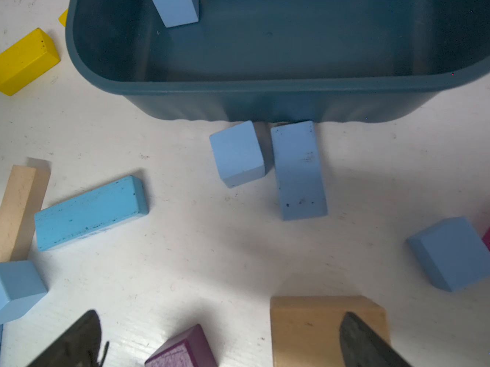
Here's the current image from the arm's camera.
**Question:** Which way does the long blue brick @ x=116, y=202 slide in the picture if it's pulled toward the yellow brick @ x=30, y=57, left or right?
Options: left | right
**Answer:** left

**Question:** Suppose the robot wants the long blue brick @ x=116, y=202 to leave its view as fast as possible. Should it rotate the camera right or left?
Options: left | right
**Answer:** right

